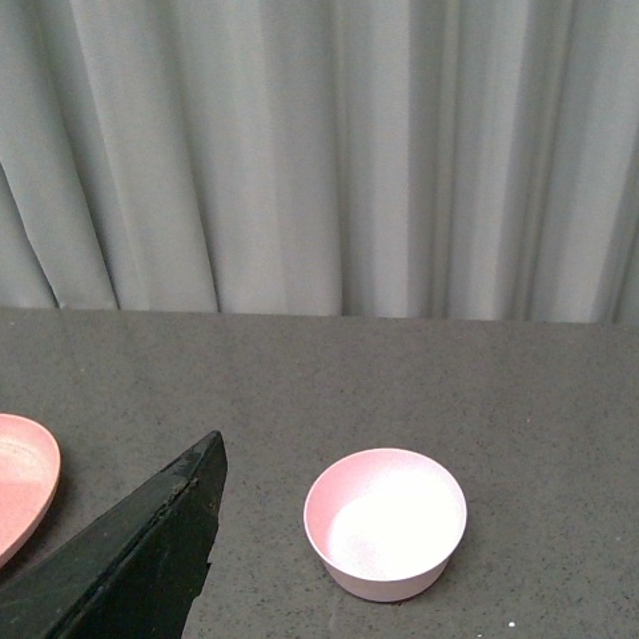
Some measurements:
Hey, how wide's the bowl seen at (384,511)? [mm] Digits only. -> 118
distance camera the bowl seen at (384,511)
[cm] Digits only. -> 44.8
